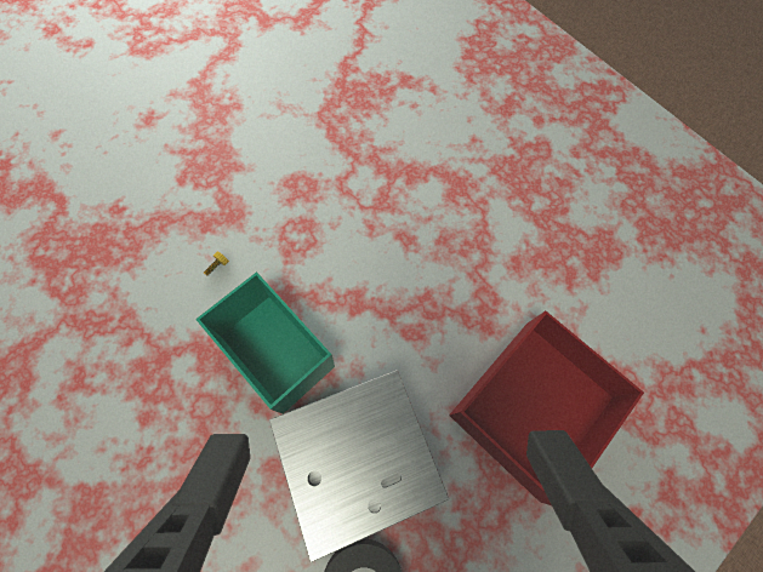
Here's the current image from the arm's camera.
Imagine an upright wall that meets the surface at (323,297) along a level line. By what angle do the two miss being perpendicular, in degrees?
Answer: 0°.
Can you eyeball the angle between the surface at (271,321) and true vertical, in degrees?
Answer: 90°.
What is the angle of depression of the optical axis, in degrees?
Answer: 70°.
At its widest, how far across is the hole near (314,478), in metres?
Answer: 0.010 meters.
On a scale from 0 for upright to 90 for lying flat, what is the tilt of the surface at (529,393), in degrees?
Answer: 90°.
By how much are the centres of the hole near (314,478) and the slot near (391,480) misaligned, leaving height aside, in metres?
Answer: 0.053 meters.
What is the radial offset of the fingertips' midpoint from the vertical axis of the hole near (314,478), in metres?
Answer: 0.043 meters.
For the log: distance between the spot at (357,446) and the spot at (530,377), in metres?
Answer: 0.169 meters.
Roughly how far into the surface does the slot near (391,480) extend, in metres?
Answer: 0.005 meters.
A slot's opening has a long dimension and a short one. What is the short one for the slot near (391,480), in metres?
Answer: 0.005 meters.
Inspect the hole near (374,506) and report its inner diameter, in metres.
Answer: 0.009 meters.
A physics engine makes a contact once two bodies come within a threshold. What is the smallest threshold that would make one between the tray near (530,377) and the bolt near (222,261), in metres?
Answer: 0.241 meters.
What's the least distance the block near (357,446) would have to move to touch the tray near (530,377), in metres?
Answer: 0.034 meters.
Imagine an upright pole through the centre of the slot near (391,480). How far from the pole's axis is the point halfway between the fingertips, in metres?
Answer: 0.030 meters.
